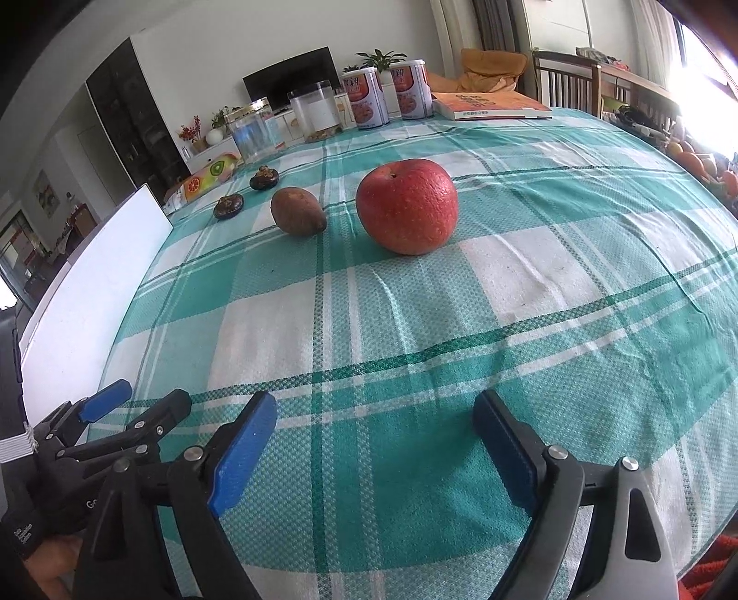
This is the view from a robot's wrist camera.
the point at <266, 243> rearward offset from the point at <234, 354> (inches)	3.1
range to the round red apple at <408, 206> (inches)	5.8
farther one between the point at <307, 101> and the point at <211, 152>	point at <211, 152>
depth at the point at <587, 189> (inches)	7.8
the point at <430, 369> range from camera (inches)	5.2
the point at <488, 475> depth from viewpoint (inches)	3.7
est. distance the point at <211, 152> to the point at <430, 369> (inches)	123.0
